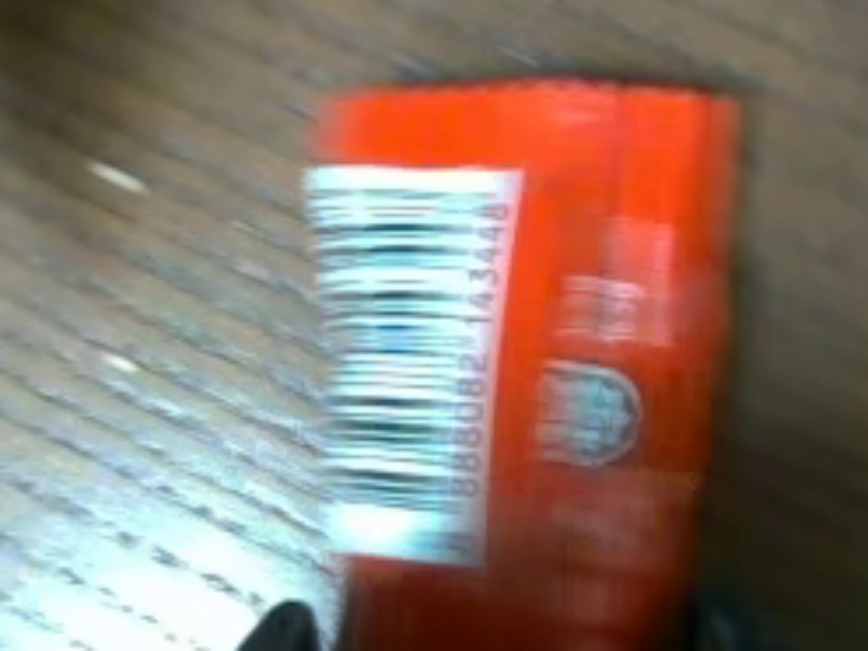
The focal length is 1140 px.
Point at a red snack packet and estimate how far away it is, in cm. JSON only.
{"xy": [523, 211], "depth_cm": 9.2}
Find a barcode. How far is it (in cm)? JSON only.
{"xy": [411, 225], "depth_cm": 9.4}
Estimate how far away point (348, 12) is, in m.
0.11
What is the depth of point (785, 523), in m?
0.10
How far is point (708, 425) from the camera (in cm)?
10.2
